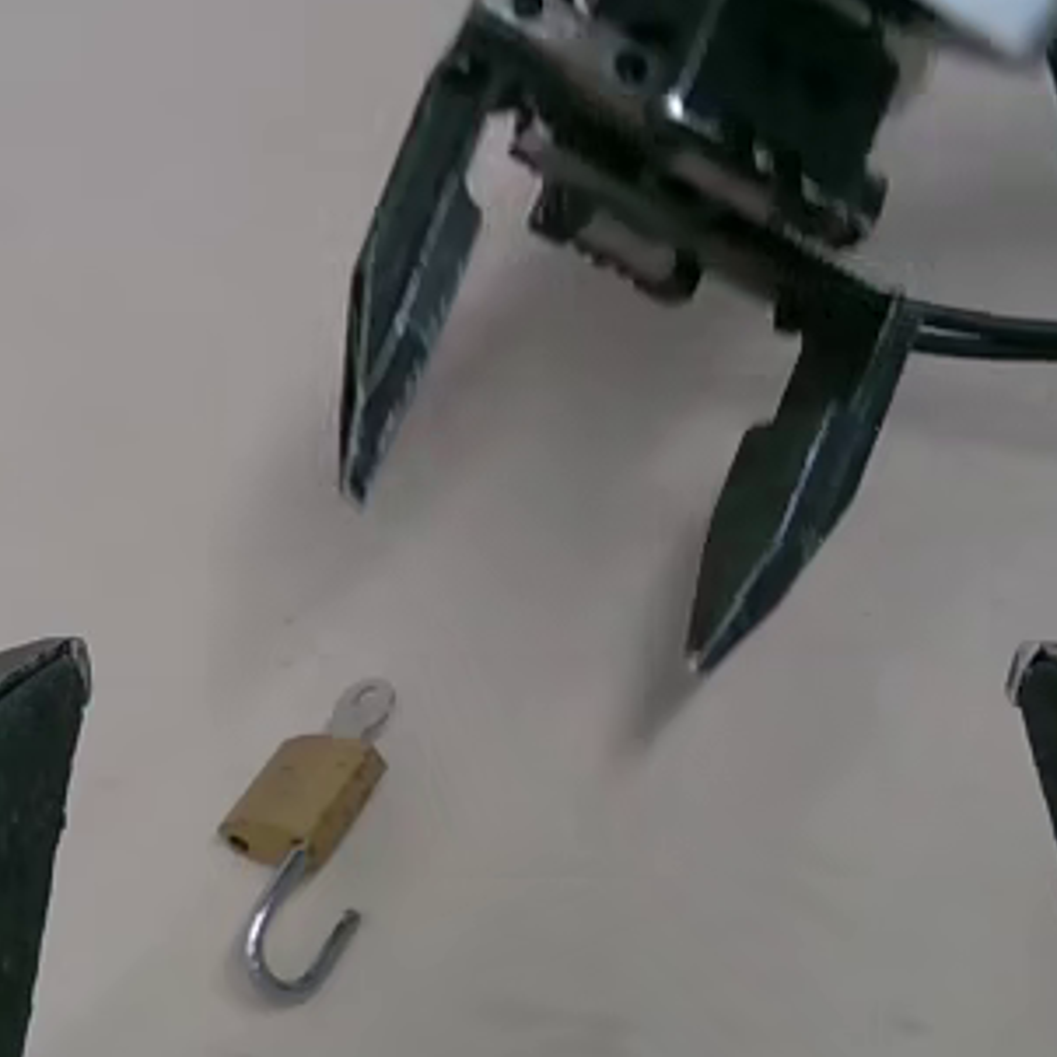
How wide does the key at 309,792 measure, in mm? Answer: Approx. 18 millimetres.
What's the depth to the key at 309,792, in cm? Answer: Approx. 24.5 centimetres.
